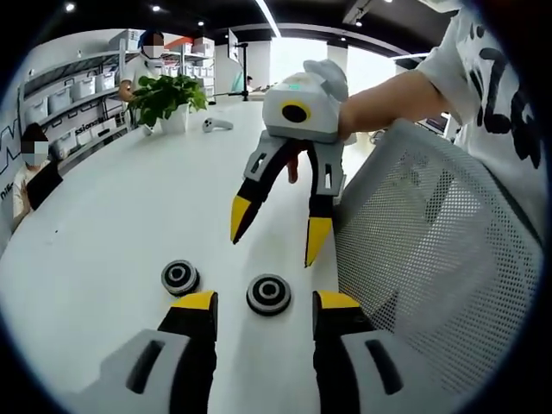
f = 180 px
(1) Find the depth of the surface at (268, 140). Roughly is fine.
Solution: 8 in
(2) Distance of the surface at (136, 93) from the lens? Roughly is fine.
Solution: 19 in
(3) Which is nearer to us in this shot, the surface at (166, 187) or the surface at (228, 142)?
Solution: the surface at (166, 187)
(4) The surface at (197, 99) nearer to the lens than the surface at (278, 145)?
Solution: no
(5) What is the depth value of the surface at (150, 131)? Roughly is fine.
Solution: 28 in
